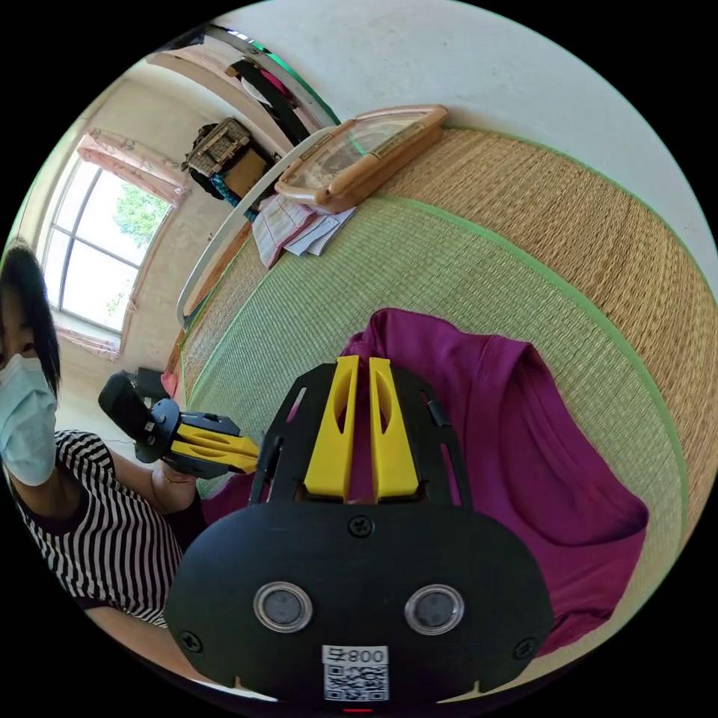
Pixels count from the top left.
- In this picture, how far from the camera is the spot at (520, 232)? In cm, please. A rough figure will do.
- That's 15 cm.
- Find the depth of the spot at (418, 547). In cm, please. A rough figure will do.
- The camera is 4 cm from the spot at (418, 547).
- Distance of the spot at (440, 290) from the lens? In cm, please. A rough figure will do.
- The depth is 18 cm.
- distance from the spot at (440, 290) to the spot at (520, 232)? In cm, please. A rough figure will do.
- I'd say 11 cm.
